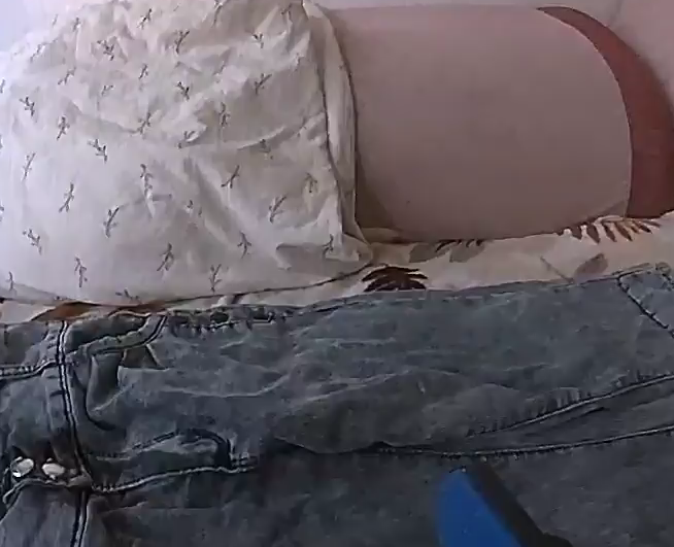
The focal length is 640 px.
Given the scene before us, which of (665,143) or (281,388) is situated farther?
(665,143)

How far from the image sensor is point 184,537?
0.323 meters

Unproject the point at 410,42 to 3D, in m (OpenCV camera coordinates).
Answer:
(0.095, -0.261, 0.696)

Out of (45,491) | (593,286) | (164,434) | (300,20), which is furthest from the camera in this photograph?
(300,20)

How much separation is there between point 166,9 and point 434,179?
0.335m

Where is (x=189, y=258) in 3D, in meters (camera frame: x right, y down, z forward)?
(-0.136, -0.014, 0.575)

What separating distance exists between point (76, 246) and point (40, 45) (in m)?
0.249

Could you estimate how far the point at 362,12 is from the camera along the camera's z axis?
0.773 metres

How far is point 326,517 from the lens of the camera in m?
0.329

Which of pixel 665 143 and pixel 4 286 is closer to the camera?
pixel 4 286

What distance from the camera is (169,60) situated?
608 millimetres

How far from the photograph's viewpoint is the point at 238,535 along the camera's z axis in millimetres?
325

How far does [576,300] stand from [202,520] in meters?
0.372

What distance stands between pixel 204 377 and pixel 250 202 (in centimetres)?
20.4

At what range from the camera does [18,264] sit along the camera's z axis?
0.564 meters

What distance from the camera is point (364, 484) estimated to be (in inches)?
13.58

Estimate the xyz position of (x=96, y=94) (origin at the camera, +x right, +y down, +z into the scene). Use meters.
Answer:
(-0.235, -0.183, 0.586)

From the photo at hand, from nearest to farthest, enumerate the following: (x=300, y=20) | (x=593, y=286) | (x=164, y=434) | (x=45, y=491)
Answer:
(x=45, y=491)
(x=164, y=434)
(x=593, y=286)
(x=300, y=20)

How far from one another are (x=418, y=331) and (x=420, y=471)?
170 millimetres

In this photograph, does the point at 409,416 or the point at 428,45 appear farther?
the point at 428,45

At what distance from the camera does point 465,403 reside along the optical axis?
37.9 centimetres

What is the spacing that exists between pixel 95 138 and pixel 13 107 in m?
0.114

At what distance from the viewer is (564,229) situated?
70.3cm
